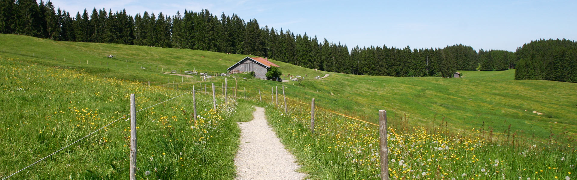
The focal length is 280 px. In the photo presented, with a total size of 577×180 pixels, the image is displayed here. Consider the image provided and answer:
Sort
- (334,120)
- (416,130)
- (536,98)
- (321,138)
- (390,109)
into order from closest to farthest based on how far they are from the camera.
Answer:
(321,138)
(416,130)
(334,120)
(390,109)
(536,98)

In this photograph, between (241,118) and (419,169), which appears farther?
(241,118)

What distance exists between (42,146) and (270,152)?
515 centimetres

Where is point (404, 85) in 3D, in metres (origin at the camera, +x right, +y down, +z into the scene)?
(28.10, -1.12, 67.25)

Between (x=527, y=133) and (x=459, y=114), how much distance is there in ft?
44.6

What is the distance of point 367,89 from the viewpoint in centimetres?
5975

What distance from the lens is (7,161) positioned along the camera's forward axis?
5.09 meters

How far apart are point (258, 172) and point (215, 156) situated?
3.96 feet

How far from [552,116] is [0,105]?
185 ft

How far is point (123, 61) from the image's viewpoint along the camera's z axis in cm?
6650

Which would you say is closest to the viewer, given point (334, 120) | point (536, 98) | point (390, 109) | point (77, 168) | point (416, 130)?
point (77, 168)

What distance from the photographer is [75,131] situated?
6770mm

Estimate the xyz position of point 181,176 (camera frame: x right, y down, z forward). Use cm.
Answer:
(-199, 161, 518)

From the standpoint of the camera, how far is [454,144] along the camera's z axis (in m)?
7.30

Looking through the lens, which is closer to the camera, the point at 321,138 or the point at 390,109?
the point at 321,138

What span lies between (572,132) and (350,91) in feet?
107

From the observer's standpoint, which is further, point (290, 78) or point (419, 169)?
point (290, 78)

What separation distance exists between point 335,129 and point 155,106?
7862 mm

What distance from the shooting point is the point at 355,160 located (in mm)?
5688

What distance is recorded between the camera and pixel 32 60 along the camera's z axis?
137 ft

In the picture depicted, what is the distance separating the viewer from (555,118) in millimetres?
38219

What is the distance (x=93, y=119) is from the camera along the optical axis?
8578mm

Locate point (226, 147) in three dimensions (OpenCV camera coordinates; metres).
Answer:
(-1.73, 1.62, 7.83)
